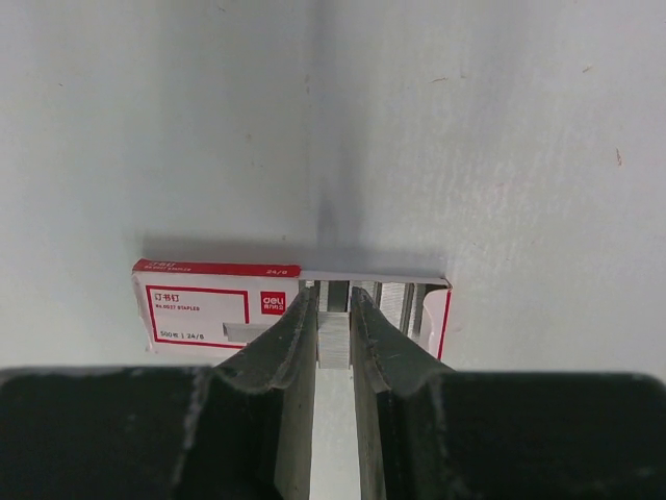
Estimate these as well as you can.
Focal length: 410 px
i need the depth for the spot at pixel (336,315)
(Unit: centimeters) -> 16.6
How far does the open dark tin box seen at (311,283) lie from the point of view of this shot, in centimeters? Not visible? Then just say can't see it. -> can't see it
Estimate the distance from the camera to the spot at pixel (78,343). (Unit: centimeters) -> 18.9
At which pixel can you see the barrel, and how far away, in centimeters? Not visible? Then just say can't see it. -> can't see it
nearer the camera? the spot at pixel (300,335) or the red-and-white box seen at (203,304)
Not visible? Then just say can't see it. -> spot at pixel (300,335)
